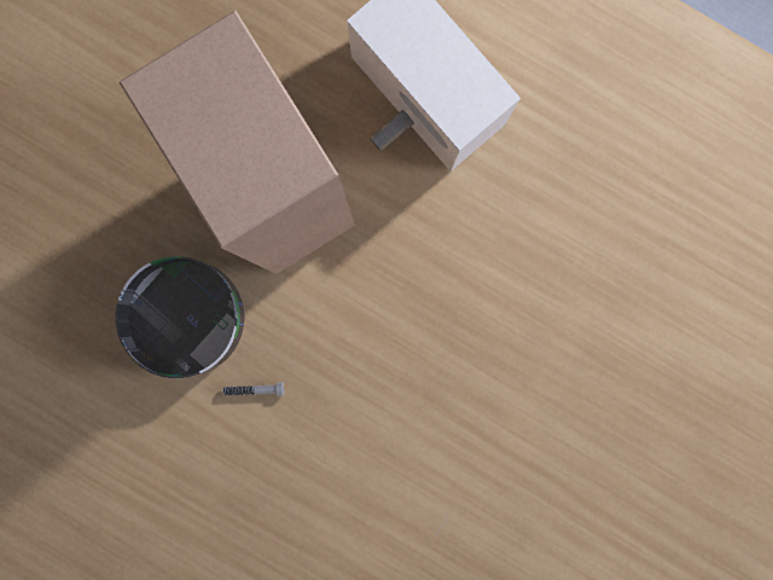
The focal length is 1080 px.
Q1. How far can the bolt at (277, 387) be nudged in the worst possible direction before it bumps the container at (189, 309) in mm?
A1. 11 millimeters.

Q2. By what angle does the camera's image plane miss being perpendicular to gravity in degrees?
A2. 2 deg.

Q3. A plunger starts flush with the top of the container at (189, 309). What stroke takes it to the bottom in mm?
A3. 23 millimeters.

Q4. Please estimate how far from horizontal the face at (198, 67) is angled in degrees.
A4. 0 deg.

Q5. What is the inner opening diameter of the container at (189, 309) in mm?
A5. 59 millimeters.

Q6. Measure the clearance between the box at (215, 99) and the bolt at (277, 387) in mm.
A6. 56 millimeters.

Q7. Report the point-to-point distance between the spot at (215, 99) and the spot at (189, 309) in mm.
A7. 203 millimeters.

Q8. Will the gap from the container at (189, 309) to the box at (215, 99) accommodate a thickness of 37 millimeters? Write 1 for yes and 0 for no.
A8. 0

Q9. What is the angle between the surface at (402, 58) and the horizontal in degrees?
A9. 0 deg.

